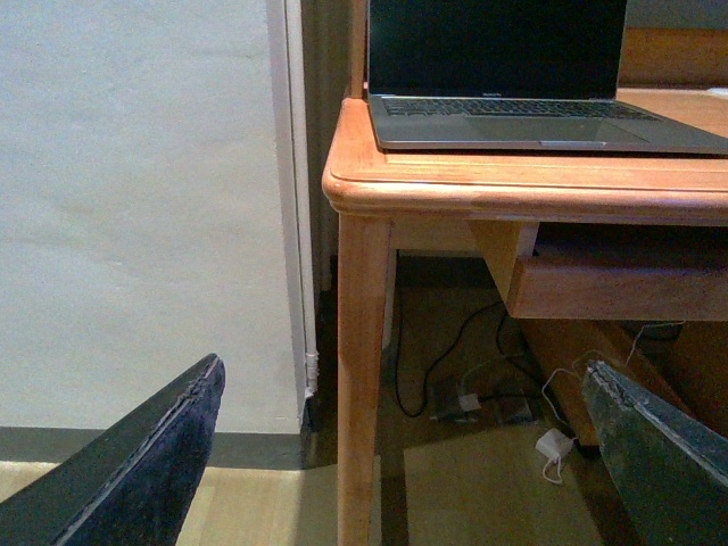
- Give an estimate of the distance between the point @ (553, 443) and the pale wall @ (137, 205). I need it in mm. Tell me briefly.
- Somewhere around 952mm.
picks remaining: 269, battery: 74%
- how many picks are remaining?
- There are 269 picks remaining.
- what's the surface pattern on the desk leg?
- It has a fine wood grain.
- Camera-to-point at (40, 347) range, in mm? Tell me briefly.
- I'd say 767mm.
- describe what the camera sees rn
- An open laptop sits on a wooden desk next to a pale wall, with cables and a white adapter on the floor underneath and dark gripper fingers at the lower left and right edges.
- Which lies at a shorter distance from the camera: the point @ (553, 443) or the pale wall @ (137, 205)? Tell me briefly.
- That would be the pale wall.
